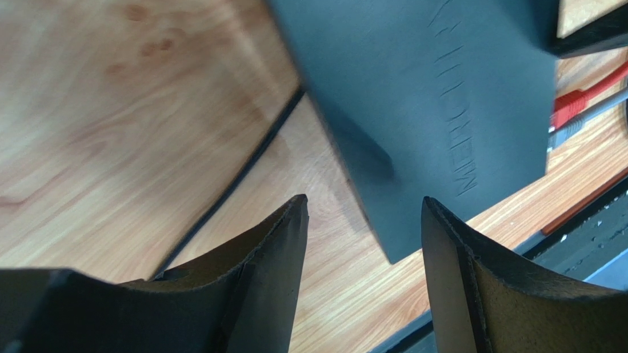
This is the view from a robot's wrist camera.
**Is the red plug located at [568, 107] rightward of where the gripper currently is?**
Yes.

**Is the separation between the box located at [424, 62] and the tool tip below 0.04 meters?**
No.

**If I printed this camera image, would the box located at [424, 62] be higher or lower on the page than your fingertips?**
Higher.

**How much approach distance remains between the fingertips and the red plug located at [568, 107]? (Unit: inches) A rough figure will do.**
3

